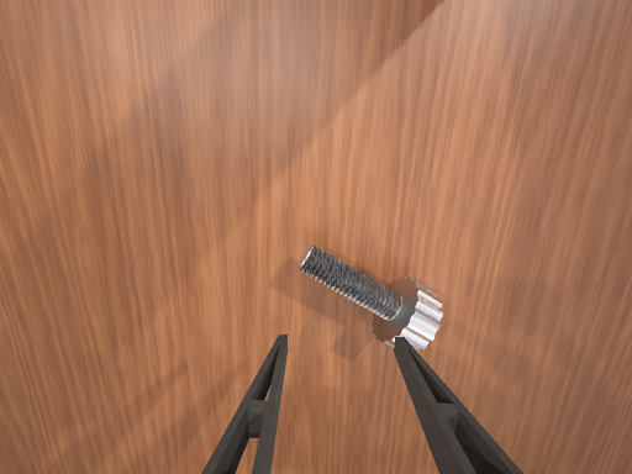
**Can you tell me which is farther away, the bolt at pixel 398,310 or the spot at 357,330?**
spot at 357,330

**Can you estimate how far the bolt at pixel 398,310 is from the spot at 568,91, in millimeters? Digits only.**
175

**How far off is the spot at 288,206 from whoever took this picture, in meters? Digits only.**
0.186

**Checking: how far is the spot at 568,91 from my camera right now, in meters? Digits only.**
0.169

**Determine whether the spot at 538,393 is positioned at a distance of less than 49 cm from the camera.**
yep

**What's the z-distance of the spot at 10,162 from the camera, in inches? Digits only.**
7.0

